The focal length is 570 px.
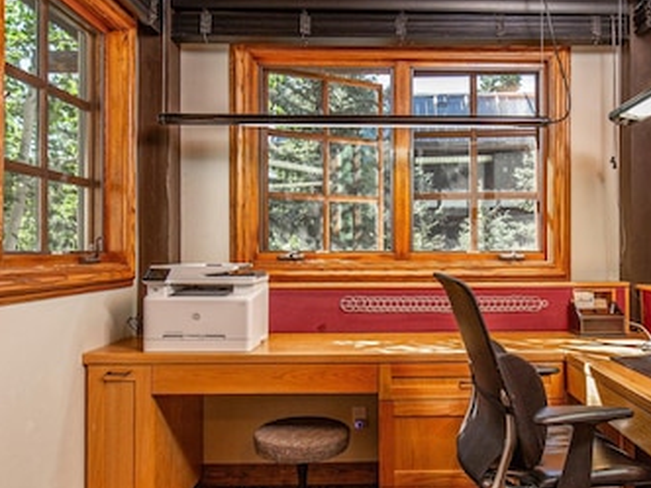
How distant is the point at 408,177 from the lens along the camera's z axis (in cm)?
312

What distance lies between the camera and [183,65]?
328 cm

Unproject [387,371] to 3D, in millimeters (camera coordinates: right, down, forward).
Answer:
(268, 527, 2375)

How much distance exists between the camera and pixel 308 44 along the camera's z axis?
3.12m

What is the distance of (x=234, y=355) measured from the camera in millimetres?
2509

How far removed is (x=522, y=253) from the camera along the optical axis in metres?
3.03

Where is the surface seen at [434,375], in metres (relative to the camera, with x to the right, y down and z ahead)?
(0.46, 0.55, 2.35)

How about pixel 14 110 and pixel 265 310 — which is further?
pixel 265 310

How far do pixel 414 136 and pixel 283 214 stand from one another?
855 mm

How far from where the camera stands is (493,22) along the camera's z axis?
285 cm

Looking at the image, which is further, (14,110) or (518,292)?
(518,292)

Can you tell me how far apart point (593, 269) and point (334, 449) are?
5.49 ft

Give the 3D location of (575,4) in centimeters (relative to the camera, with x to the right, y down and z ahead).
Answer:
(130, -125, 276)

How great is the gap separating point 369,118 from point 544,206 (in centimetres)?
115

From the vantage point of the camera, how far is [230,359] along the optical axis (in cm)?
251

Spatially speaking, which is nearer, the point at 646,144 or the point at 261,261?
the point at 646,144

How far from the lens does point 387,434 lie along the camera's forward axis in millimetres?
2374

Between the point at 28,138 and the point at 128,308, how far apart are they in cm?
95

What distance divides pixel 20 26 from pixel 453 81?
201 cm

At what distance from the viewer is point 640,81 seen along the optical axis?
8.86ft

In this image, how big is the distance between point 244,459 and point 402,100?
213 cm
